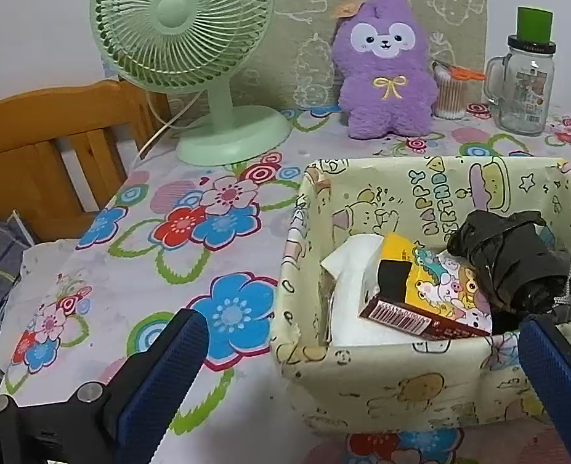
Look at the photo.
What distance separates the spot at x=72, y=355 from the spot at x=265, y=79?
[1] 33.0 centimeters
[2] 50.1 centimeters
2
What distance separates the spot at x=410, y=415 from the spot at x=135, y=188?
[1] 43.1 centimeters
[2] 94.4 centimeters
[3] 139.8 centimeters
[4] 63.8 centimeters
1
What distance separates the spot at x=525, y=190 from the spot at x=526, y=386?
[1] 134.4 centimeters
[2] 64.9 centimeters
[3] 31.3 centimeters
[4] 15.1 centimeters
4
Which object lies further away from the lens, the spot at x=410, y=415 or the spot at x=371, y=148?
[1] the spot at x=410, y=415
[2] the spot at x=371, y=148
2
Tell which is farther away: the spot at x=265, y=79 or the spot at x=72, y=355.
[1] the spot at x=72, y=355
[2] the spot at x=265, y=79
2
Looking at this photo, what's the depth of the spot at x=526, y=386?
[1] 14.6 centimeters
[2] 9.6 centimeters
1
